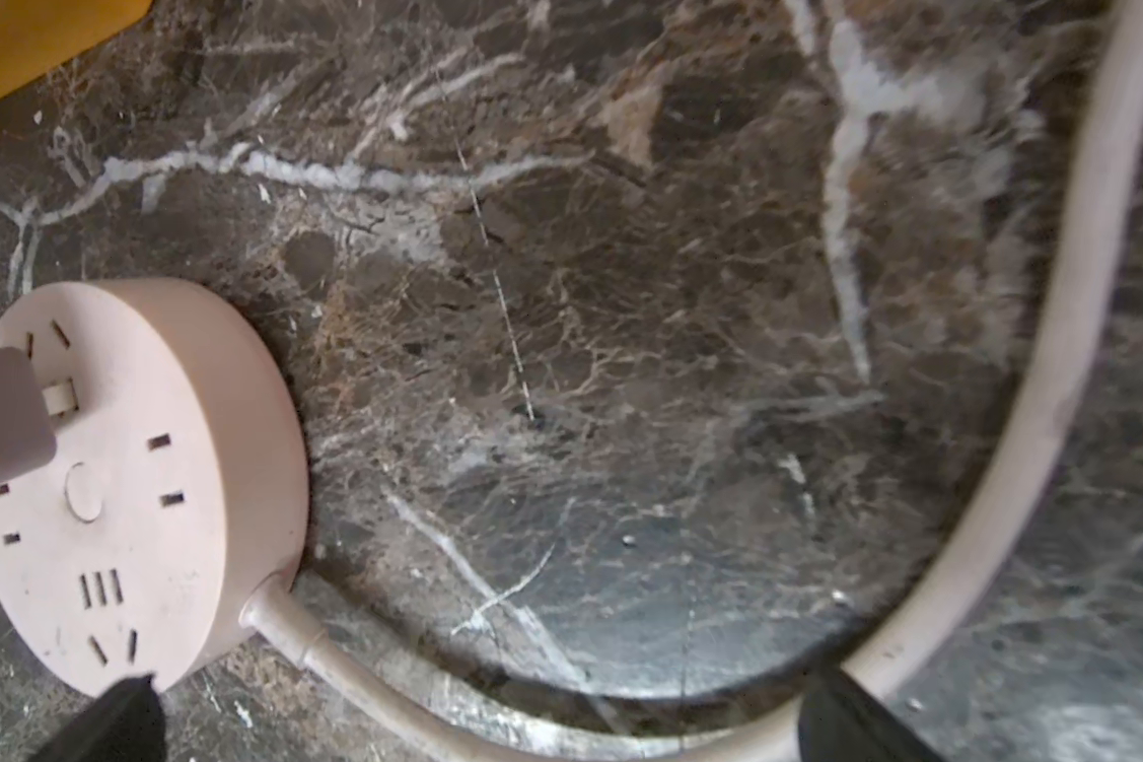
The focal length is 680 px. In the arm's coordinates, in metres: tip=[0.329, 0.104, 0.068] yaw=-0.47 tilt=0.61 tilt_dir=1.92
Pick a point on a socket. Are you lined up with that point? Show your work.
Socket: at (134, 540)
Spot straight below the gripper: (595, 556)
Gap right in the picture: about -0.106 m
Gap up in the picture: about -0.004 m
Picture right, in the arm's axes = (cos(yaw), sin(yaw)) = (cos(-0.47), sin(-0.47)) = (0.892, -0.453)
Picture up, in the arm's axes = (-sin(yaw), cos(yaw)) = (0.453, 0.892)
Move = gap right * picture right + gap up * picture up = -0.106 * (0.892, -0.453) + (-0.004) * (0.453, 0.892) = (-0.096, 0.044) m
Goal = tip + move = (0.329, 0.104) + (-0.096, 0.044) = (0.233, 0.148) m
Distance to move = sqrt((-0.096)^2 + 0.044^2) = 0.106 m
Lined up (within 0.02 m)? 0.106 >= 0.02, so no
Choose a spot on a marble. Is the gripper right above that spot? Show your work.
Marble: at (587, 95)
Spot straight below the gripper: (595, 556)
Gap right in the picture: about -0.002 m
Gap up in the picture: about 0.090 m
Picture right, in the arm's axes = (cos(yaw), sin(yaw)) = (cos(-0.47), sin(-0.47)) = (0.892, -0.453)
Picture up, in the arm's axes = (-sin(yaw), cos(yaw)) = (0.453, 0.892)
Move = gap right * picture right + gap up * picture up = -0.002 * (0.892, -0.453) + 0.090 * (0.453, 0.892) = (0.039, 0.081) m
Goal = tip + move = (0.329, 0.104) + (0.039, 0.081) = (0.368, 0.185) m
Distance to move = sqrt(0.039^2 + 0.081^2) = 0.090 m
Lined up (within 0.02 m)? 0.090 >= 0.02, so no
